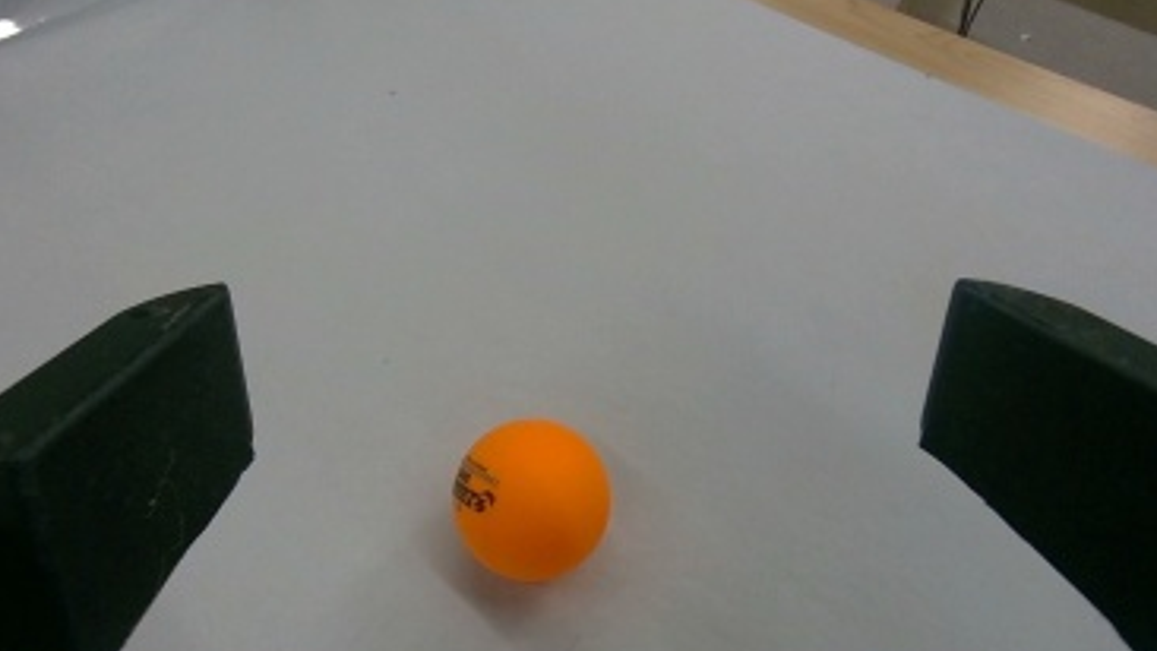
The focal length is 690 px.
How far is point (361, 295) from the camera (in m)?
0.239
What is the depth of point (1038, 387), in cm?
7.2
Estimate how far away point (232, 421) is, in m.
0.082
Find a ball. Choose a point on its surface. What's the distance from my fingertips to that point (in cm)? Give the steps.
Where the fingertips would meet: pixel (590, 358), depth ≈ 11.2 cm
Ball: pixel (532, 500), depth ≈ 15.9 cm
Ahead = object depth - fingertip depth = 15.9 - 11.2 = 4.7 cm
Right of the fingertips ≈ -1.0 cm
Down from the fingertips ≈ 3.6 cm
Total distance = sqrt(ahead^2 + right^2 + down^2) = sqrt(4.7^2 + (-1.0)^2 + 3.6^2) = 6.0 cm
